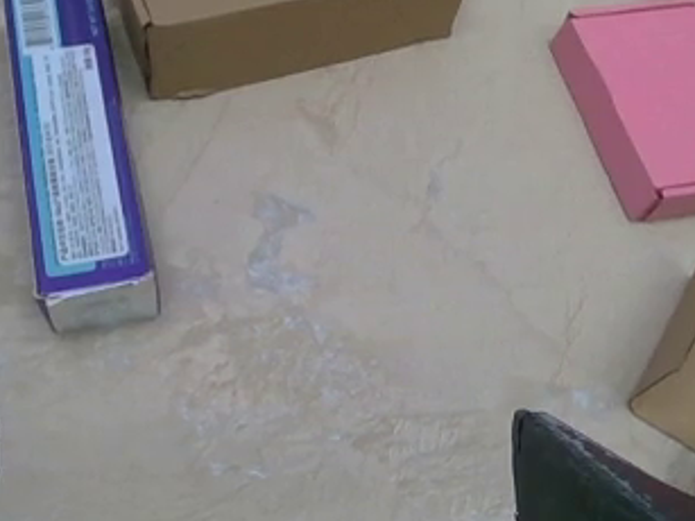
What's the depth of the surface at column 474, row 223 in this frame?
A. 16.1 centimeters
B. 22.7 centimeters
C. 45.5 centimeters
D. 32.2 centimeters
C.
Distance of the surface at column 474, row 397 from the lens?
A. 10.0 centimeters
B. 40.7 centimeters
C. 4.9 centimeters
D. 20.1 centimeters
B.
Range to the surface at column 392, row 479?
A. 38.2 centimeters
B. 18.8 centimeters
A.
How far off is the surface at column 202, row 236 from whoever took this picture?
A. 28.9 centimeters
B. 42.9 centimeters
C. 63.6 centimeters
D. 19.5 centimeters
B.
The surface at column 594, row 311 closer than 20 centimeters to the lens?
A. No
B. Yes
A.
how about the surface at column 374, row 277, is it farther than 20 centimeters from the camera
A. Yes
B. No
A.
